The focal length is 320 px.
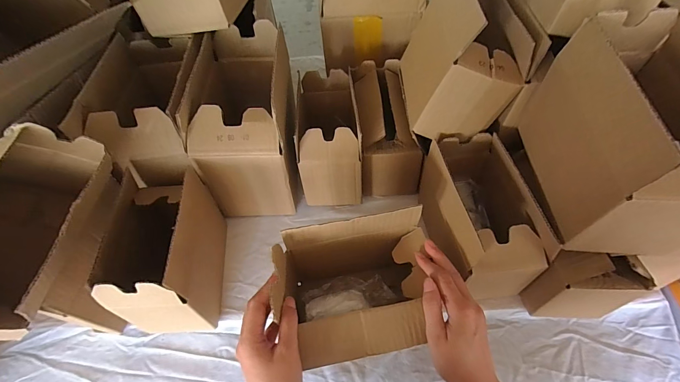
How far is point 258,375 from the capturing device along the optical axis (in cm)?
30.7

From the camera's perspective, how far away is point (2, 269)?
1.251 feet

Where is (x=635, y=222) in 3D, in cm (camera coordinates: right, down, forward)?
(24.9, 2.7, 27.1)

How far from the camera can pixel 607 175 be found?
264 millimetres

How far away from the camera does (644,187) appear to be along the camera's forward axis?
24.1cm

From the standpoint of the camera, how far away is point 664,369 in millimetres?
411

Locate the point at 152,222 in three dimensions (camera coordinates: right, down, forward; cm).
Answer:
(-26.8, 4.6, 46.0)

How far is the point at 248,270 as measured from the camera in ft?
1.67

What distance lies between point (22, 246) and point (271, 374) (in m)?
0.36

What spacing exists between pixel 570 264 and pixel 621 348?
18.1 centimetres

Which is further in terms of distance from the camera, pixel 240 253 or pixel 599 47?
pixel 240 253

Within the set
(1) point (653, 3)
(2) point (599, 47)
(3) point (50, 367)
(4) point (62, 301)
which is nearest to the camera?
(2) point (599, 47)

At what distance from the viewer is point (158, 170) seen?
479 mm

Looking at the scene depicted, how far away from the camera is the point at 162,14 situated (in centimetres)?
47.9

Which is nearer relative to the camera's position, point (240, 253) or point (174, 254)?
point (174, 254)

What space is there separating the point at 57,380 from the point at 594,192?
0.68m

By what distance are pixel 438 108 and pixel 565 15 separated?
15.4 cm

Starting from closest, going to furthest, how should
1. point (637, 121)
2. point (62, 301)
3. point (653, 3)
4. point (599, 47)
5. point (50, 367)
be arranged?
point (637, 121) → point (599, 47) → point (653, 3) → point (62, 301) → point (50, 367)

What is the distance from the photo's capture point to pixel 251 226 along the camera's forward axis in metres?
0.56

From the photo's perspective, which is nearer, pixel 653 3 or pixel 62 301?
pixel 653 3

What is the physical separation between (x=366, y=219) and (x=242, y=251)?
0.26 metres

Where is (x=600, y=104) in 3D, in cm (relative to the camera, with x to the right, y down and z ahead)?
(22.3, -7.4, 27.4)

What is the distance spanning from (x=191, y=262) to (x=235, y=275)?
0.389ft
